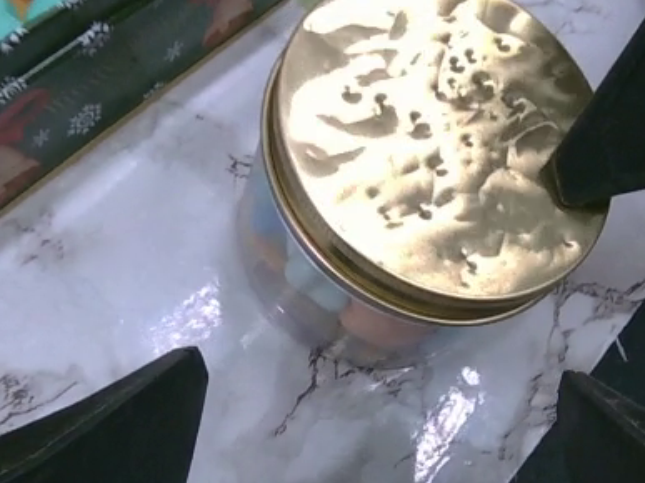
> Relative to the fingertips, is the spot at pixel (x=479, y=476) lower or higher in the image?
lower
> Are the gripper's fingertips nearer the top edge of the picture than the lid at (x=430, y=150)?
no
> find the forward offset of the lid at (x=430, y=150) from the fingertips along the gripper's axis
0.034 meters
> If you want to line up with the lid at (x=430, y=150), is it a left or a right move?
right
